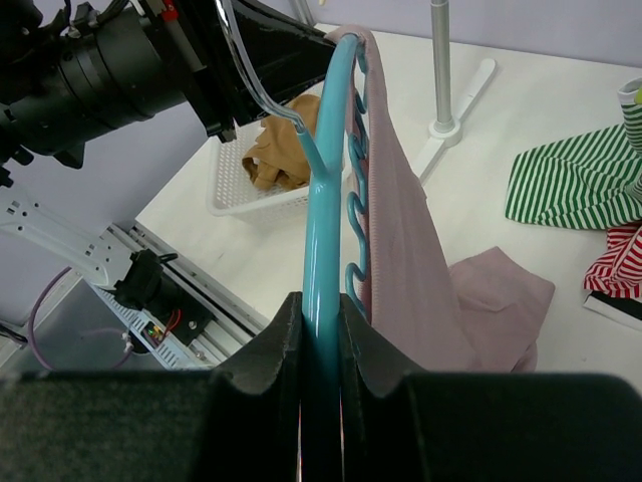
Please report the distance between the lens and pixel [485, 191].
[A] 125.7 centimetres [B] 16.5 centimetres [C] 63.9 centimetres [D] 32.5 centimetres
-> [C]
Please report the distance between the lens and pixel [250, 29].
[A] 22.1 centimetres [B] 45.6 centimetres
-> [A]
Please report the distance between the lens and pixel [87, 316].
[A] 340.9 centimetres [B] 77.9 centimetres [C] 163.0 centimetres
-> [B]
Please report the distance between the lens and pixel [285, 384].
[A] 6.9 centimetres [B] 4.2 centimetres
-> [A]
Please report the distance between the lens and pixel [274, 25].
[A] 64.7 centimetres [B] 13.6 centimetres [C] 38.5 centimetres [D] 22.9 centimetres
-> [D]
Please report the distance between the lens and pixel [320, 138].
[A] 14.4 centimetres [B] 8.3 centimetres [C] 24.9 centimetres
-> [A]
